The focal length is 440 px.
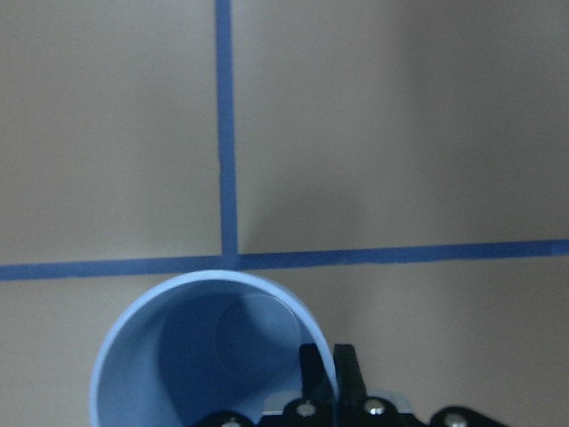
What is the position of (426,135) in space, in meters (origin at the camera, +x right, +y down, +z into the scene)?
(0.087, -0.047, 0.263)

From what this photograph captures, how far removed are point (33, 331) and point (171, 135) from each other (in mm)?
146

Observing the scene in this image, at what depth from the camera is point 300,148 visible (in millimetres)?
265

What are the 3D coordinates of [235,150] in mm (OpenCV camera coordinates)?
(-30, -38, 266)

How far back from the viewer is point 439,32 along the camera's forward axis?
26.3cm

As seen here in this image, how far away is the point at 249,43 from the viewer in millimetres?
266

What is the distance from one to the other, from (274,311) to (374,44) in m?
0.17

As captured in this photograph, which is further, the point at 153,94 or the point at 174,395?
the point at 153,94

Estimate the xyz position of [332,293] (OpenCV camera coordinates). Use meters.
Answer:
(0.029, 0.049, 0.263)

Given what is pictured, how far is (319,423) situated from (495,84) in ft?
0.76

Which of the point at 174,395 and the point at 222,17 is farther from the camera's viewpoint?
the point at 222,17

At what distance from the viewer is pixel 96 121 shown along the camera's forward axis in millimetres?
269

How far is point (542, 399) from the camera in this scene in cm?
26.0

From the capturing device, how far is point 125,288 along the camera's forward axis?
0.27 metres

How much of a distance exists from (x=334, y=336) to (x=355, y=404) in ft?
0.48

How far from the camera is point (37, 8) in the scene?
0.27 meters

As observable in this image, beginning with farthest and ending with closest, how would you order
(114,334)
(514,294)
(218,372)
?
(514,294) > (218,372) > (114,334)

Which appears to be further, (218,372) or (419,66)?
(419,66)

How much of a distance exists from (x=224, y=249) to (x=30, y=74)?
0.16 metres

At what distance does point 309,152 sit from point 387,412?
0.577ft

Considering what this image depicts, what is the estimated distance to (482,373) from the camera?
26.1 centimetres

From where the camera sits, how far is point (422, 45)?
263mm

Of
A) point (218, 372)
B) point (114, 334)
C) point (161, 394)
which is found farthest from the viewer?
point (218, 372)
